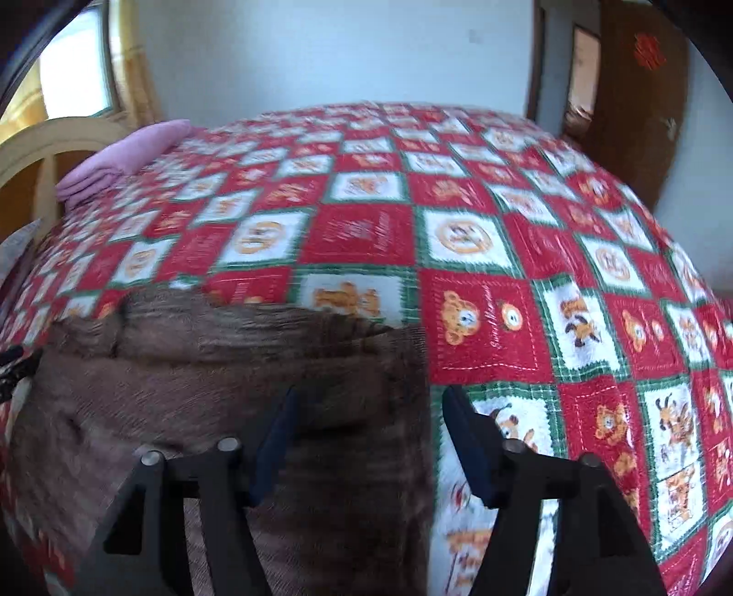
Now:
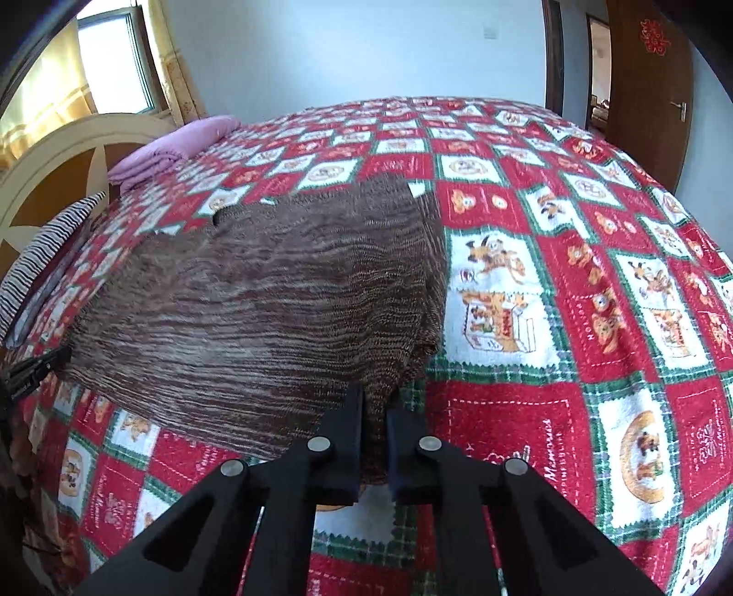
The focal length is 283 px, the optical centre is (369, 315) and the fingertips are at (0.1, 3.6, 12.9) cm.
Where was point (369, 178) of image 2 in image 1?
[318, 256]
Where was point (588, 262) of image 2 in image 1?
[620, 436]
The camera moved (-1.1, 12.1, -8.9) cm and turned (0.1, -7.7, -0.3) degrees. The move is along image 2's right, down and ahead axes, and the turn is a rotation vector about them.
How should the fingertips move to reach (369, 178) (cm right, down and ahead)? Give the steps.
Match in image 1: (318, 256)
Lens distortion: too large to triangulate
Depth: about 30.5 cm
Right of the camera: about 0.1 cm
Down from the camera: about -16.2 cm
Offset = (right, down, depth) - fingertips = (0.1, -16.2, 30.5) - (0.1, 3.6, 12.9) = (0.0, -19.8, 17.6) cm
Is that point where the fingertips would close? no
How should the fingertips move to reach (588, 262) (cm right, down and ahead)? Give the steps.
Match in image 1: (620, 436)
Lens distortion: too large to triangulate
Depth: about 17.7 cm
Right of the camera: about 18.1 cm
Down from the camera: about -4.4 cm
Offset = (right, down, depth) - fingertips = (18.1, -4.4, 17.7) - (0.1, 3.6, 12.9) = (18.0, -8.0, 4.8) cm
Is that point where the fingertips would close? no
